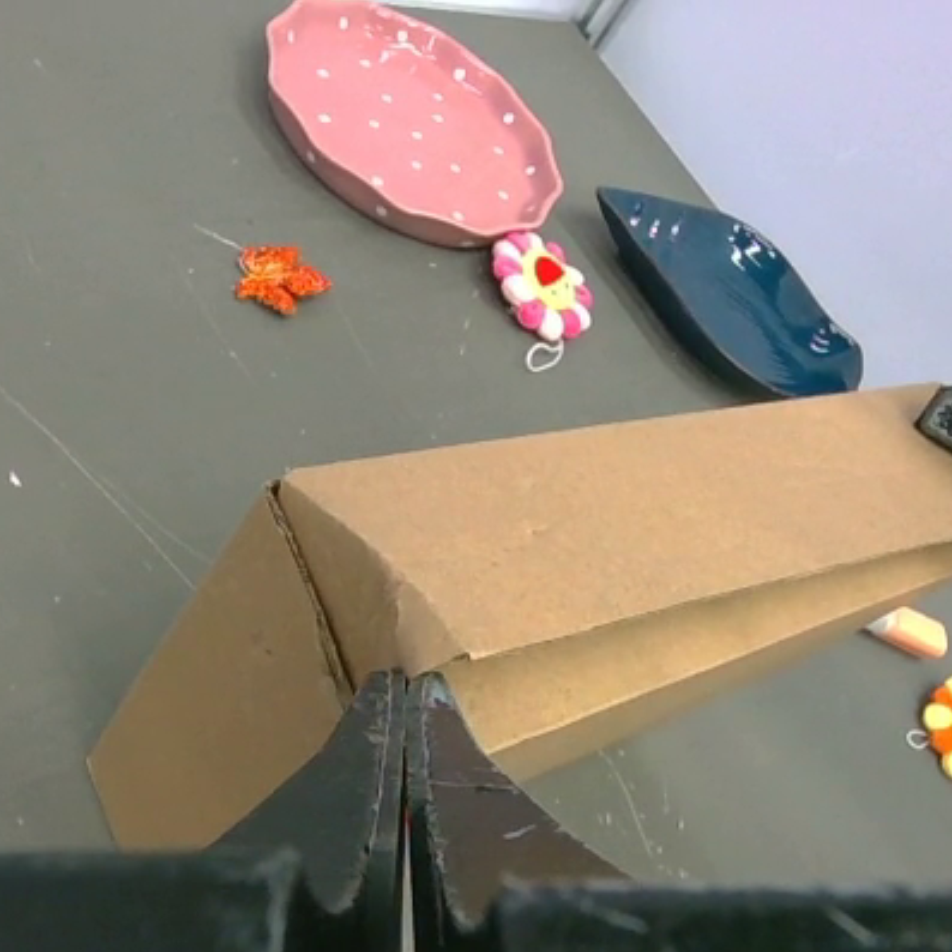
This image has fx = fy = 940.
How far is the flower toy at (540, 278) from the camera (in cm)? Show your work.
Actual size ≈ 6.8 cm
Edges: (525, 234), (563, 340)
Size in pixels = √((563 − 525)² + (340 − 234)²) = 113 px
Distance = focal length × actual size / size in pixels = 940 × 6.8 / 113 = 56.6 cm
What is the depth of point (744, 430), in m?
0.234
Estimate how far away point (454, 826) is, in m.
0.086
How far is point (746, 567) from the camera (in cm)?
18.9
